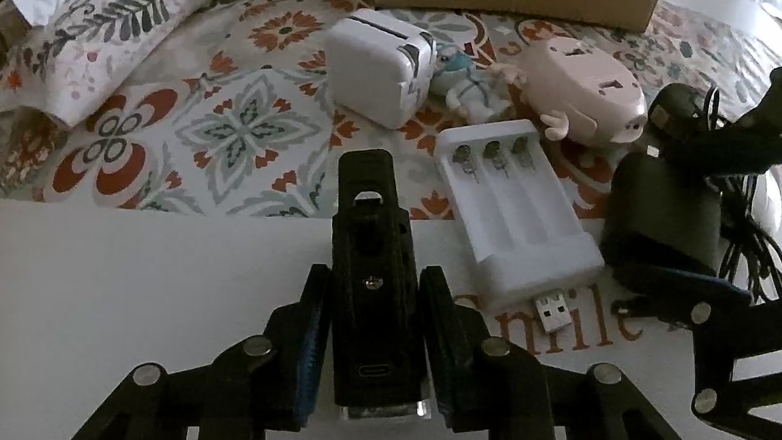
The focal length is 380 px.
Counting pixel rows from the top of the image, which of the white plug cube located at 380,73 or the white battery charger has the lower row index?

the white plug cube

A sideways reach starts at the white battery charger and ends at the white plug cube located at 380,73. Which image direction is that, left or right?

left

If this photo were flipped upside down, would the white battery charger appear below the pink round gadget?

no

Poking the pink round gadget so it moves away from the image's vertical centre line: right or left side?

left

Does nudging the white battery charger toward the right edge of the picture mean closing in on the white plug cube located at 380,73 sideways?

no

